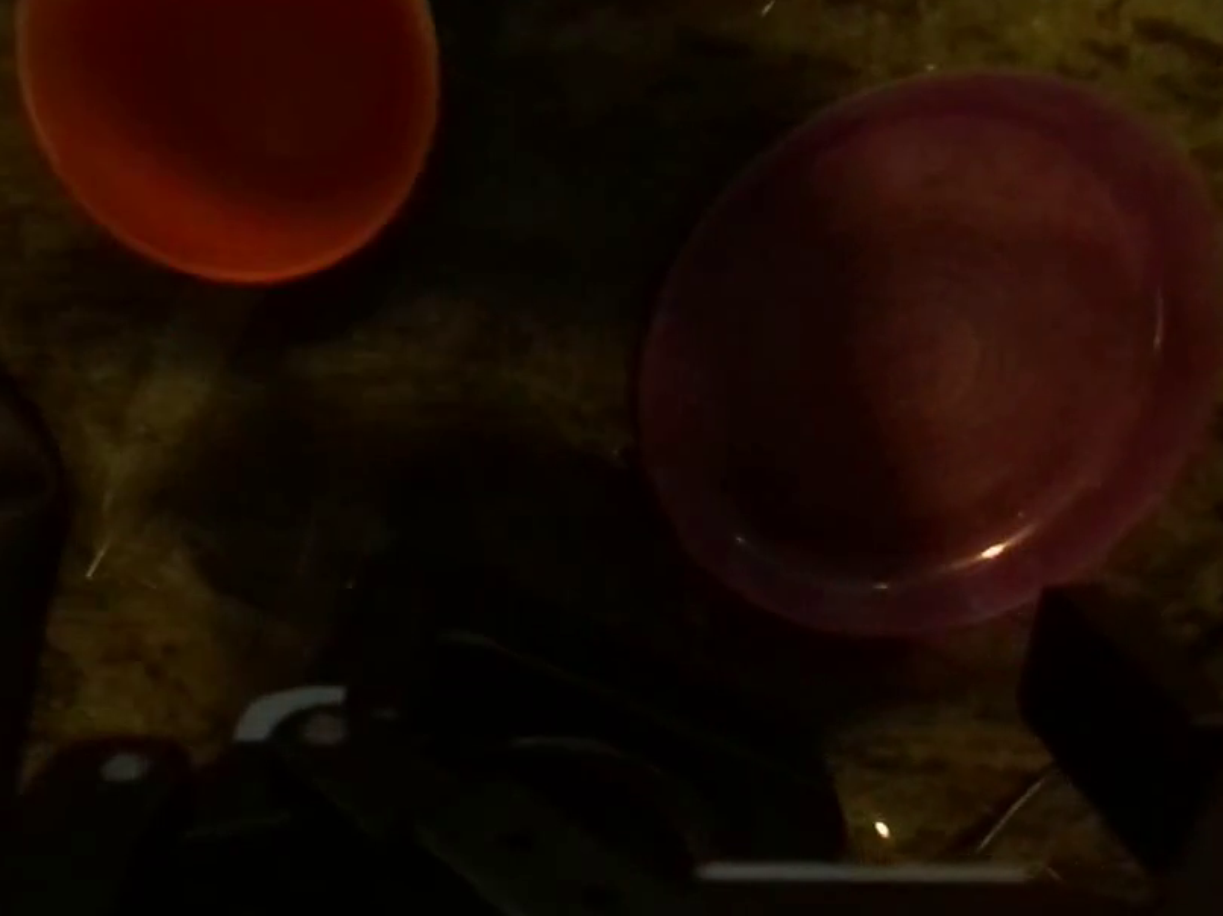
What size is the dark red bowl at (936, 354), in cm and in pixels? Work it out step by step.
Real size ≈ 18.9 cm
Edges: (770, 609), (1100, 96)
Apparent size = √((1100 − 770)² + (609 − 96)²) = 610 px
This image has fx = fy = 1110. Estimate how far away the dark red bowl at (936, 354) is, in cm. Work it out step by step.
Distance from the camera = focal length × real size ÷ apparent size = 1110 × 18.9 ÷ 610 = 34.4 cm
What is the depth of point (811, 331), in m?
0.362
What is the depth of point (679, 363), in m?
0.355
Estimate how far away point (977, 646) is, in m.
0.423
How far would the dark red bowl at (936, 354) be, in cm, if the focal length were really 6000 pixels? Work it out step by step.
Distance from the camera = focal length × real size ÷ apparent size = 6000 × 18.9 ÷ 610 = 185.9 cm
